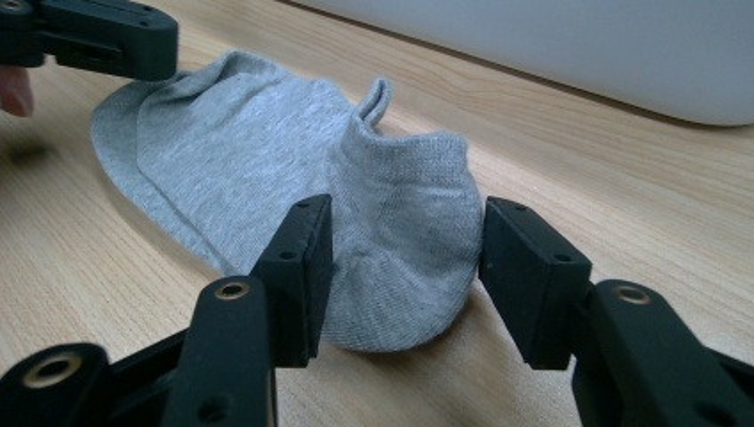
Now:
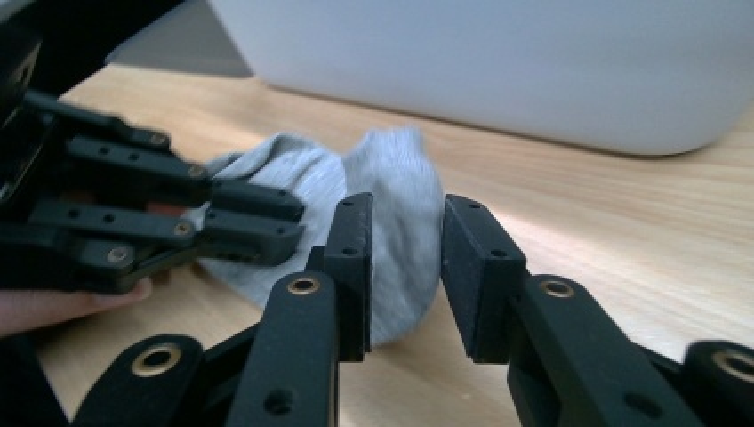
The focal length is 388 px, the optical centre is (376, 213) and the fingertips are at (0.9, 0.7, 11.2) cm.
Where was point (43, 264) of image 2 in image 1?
out of view
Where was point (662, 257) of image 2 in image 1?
[712, 240]
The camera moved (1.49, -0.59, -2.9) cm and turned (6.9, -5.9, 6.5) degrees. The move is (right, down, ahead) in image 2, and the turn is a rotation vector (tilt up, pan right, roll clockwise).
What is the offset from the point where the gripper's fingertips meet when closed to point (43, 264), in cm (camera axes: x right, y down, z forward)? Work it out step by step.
In image 1: out of view, so can't triangulate
Estimated depth ≈ 12.1 cm
Right of the camera = (x - centre x) × depth / focal length = (43 - 376) × 12.1 / 388 = -10.4 cm
Down from the camera = (y - centre y) × depth / focal length = (264 - 213) × 12.1 / 388 = 1.6 cm
Offset = (right, down, depth) - fingertips = (-10.4, 1.6, 12.1) - (0.9, 0.7, 11.2) = (-11.3, 0.9, 0.9) cm
Between the fingers? no
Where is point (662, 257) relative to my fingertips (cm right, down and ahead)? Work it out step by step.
In image 1: (712, 240)
Lens distortion: small
With the camera's turn undone = (712, 240) rotated by (-6.9, 5.9, -6.5) degrees = (797, 247)
Shift in x = 797 - 662 = 135 px
Pixels from centre = 797 - 376 = 421 px
Depth = (focal length × move right - pixels from centre × move ahead) / shift = (388 × 1.49 - 421 × (-2.9)) / 135 = (578.12 - (-1220.9)) / 135 = 1799.02 / 135 = 13.3 cm
Right of the camera = (x - centre x) × depth / focal length = (662 - 376) × 13.3 / 388 = 9.8 cm
Down from the camera = (y - centre y) × depth / focal length = (257 - 213) × 13.3 / 388 = 1.5 cm
Offset = (right, down, depth) - fingertips = (9.8, 1.5, 13.3) - (0.9, 0.7, 11.2) = (8.9, 0.8, 2.1) cm
Between the fingers? no
